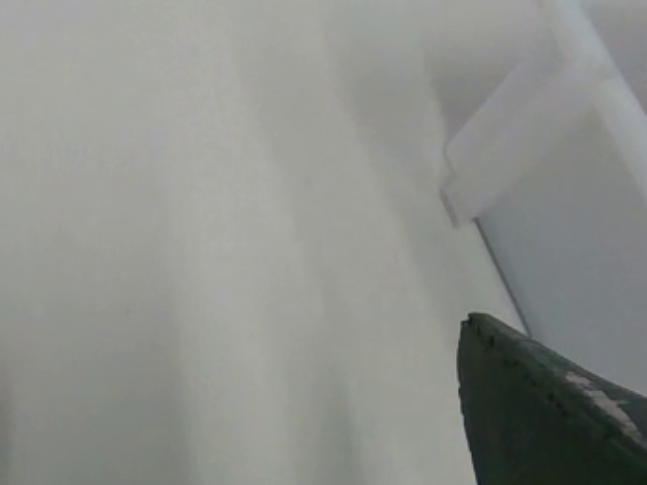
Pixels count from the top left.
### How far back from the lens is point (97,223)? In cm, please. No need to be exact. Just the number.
24

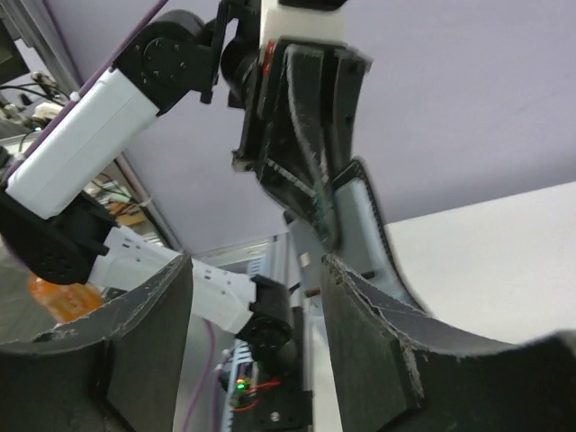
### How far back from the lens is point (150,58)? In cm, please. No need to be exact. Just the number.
30

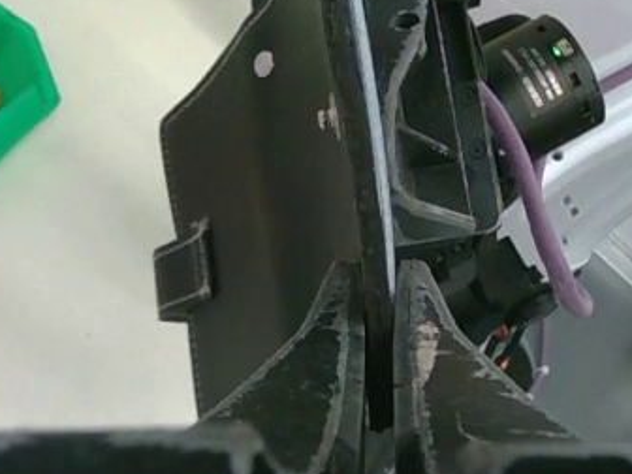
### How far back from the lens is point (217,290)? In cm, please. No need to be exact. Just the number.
21

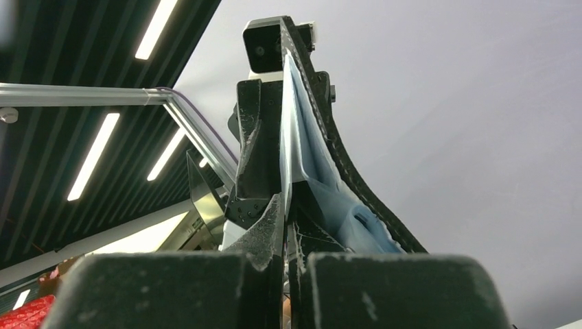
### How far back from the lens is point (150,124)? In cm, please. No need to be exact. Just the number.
278

